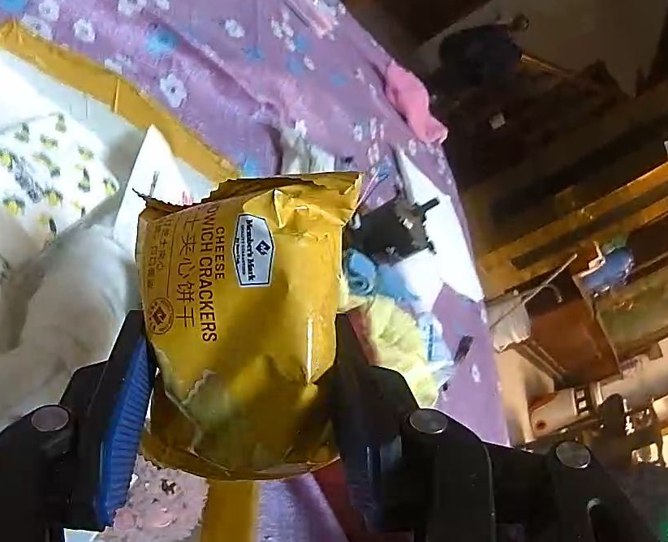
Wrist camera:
Is the yellow-edged box at (113, 88) farther from the camera than the bee-patterned pack at (36, 174)?
(A) Yes
(B) No
=> A
Now determine: the point at (114, 374) or the point at (664, 188), which is farther from the camera?
(A) the point at (664, 188)
(B) the point at (114, 374)
=> A
Looking at this photo, what's the depth of the yellow cracker packet at (251, 311)?
(A) 0.048 metres
(B) 0.095 metres
=> B
